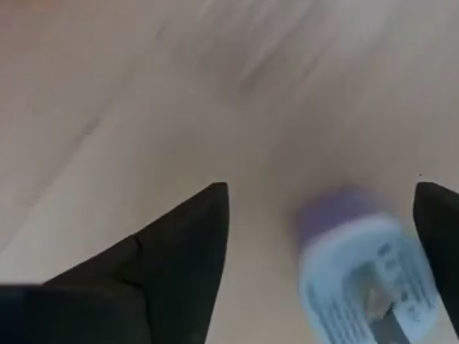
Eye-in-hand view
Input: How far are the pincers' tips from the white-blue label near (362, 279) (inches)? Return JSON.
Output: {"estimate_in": 1.3}
